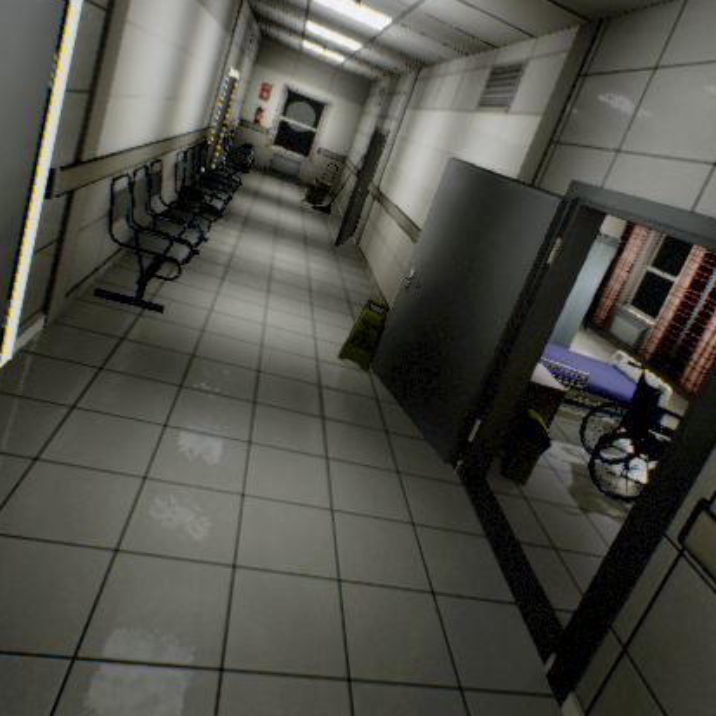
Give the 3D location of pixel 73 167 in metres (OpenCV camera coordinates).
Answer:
(-1.71, -1.18, 3.46)

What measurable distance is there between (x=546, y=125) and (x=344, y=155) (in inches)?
475

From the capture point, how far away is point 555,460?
15.7 ft

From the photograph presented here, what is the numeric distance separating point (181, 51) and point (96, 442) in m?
4.22

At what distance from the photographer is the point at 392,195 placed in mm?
8459

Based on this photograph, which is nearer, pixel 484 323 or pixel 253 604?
pixel 253 604

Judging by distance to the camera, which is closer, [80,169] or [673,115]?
[673,115]

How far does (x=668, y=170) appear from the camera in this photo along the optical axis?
2.59 meters

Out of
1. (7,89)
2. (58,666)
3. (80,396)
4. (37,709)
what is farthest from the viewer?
(80,396)

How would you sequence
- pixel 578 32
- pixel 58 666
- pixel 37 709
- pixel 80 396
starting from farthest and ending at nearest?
pixel 578 32 > pixel 80 396 > pixel 58 666 > pixel 37 709

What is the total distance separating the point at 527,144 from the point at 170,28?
329 centimetres

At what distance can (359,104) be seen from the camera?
576 inches

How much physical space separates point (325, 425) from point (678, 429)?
7.95ft

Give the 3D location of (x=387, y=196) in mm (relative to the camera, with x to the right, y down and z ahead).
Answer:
(506, -2650, 8789)

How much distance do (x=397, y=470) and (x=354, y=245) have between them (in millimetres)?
7099

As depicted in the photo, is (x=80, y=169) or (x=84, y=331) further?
(x=84, y=331)

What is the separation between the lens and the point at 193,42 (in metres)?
5.88

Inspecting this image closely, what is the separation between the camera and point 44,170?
3112 millimetres

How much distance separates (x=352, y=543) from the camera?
3.08m

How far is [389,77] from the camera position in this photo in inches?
458

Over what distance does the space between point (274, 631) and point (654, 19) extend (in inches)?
149

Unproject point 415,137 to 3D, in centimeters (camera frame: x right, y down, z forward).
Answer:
(88, -333, 800)

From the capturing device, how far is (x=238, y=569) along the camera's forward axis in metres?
2.70
